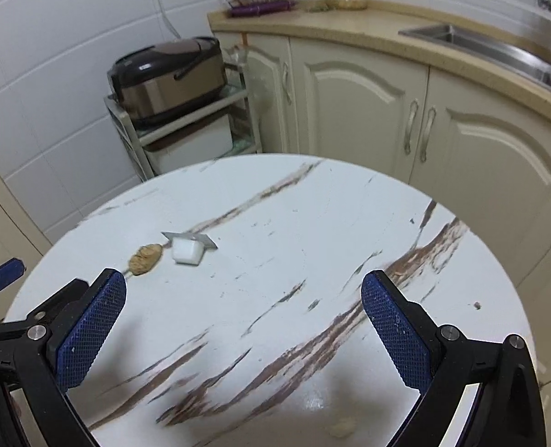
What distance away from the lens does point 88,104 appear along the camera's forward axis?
0.776 metres

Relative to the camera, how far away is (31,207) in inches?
31.98

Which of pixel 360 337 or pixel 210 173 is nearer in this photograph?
pixel 360 337

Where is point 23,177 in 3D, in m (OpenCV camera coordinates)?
(-0.943, -0.145, 0.734)

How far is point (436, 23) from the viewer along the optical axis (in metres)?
0.663

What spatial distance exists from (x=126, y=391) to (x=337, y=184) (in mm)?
306

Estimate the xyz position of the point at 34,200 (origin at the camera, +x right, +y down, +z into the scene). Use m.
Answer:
(-0.946, -0.062, 0.808)

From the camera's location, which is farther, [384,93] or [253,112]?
[253,112]

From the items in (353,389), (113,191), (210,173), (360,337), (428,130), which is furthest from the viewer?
(113,191)

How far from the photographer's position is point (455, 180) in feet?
1.868

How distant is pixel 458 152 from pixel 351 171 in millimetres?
382

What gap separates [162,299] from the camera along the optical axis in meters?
0.242

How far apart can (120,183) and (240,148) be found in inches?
21.17

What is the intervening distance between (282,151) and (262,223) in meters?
0.845

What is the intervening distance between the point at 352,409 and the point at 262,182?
266mm

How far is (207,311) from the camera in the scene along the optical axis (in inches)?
9.18

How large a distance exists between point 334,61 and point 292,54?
15.7 centimetres

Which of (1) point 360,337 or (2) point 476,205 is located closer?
(1) point 360,337

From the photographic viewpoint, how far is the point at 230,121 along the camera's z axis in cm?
98.1

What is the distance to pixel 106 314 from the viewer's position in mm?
84

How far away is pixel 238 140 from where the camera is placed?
1.037 m

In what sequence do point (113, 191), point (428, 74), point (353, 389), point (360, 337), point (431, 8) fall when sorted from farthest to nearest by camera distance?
point (113, 191)
point (431, 8)
point (428, 74)
point (360, 337)
point (353, 389)

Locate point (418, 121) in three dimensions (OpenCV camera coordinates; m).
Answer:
(0.341, -0.224, 0.566)
